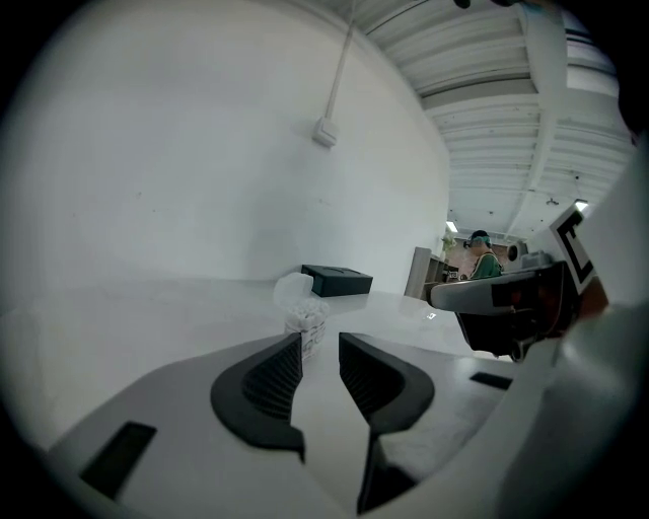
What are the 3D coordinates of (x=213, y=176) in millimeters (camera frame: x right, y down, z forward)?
(-306, -229, 337)

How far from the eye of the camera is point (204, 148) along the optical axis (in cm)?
29.9

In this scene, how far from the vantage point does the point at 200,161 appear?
11.98 inches

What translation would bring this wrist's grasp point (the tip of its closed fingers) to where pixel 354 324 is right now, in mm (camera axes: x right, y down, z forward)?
(59, 95, 220)

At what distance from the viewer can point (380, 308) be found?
0.46 m

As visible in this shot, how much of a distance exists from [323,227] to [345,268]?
0.22m

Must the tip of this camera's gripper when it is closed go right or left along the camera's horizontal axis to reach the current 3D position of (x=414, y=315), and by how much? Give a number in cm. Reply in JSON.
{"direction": "right", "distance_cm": 27.8}

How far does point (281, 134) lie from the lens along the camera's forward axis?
1.352 ft

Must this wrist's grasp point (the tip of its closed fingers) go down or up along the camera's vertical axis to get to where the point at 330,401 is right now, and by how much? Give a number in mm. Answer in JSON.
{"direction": "down", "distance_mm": 107}

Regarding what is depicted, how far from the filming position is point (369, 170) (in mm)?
674

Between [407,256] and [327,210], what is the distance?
0.81 m

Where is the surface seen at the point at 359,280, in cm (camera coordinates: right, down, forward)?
(12.5, 7.4, 54.2)

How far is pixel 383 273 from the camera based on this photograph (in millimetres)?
915

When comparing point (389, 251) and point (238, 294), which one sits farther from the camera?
point (389, 251)

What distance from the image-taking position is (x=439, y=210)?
1.43 meters

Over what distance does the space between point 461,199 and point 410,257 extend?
10.649 ft

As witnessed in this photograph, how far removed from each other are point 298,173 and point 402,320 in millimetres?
566

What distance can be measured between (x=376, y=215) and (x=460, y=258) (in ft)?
14.97

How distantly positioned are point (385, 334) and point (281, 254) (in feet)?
1.28

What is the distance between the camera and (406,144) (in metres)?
0.84

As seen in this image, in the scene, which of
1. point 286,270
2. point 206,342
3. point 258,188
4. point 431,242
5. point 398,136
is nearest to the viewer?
point 206,342

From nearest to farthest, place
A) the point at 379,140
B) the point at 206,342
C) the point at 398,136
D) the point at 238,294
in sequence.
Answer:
1. the point at 206,342
2. the point at 238,294
3. the point at 379,140
4. the point at 398,136

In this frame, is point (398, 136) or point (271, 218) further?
point (398, 136)

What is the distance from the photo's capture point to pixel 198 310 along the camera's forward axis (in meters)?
0.24

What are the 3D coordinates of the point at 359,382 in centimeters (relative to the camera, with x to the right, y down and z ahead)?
(2.0, 7.2, 7.5)

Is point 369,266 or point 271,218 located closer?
point 271,218

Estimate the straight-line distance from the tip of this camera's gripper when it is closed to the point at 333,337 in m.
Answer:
0.18
